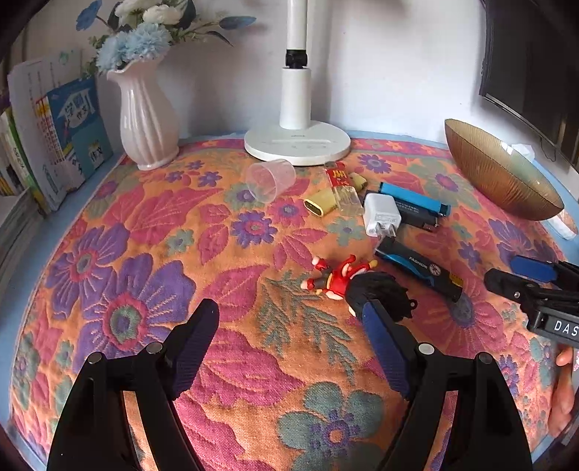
The estimated distance from the white charger plug located at (382, 216) to the blue lighter located at (413, 198) is 6 cm.
Going straight from the black-and-blue lighter located at (417, 270) to the red lighter located at (337, 177) covers 11 cm.
The gold adapter located at (321, 205) appears at a camera distance of 20 cm.
Along the optical axis, the red lighter located at (337, 177) is offset behind the white charger plug located at (382, 216) by 4 cm.
From the viewpoint of this photo, the blue lighter located at (413, 198) is 20 cm away.
